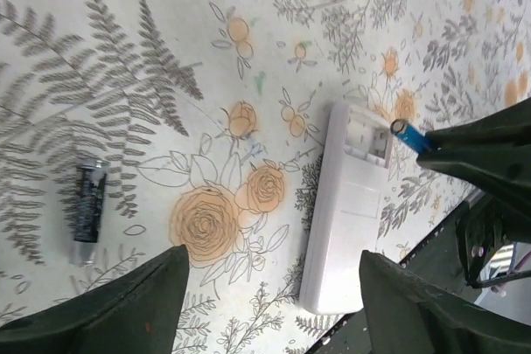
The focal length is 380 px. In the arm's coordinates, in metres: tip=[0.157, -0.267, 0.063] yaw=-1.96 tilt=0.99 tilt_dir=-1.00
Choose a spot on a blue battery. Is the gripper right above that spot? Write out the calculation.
Blue battery: at (406, 133)
Going straight down, the gripper lands at: (205, 241)
Error right in the picture ~ 0.091 m
Error up in the picture ~ 0.056 m
Picture right, in the arm's axes = (cos(yaw), sin(yaw)) = (cos(-1.96), sin(-1.96)) = (-0.379, -0.925)
Picture up, in the arm's axes = (-sin(yaw), cos(yaw)) = (0.925, -0.379)
Move = error right * picture right + error up * picture up = 0.091 * (-0.379, -0.925) + 0.056 * (0.925, -0.379) = (0.017, -0.105) m
Goal = tip + move = (0.157, -0.267) + (0.017, -0.105) = (0.174, -0.372) m
Length of the move = sqrt(0.017**2 + (-0.105)**2) = 0.106 m
Lined up (within 0.02 m)? 0.106 >= 0.02, so no
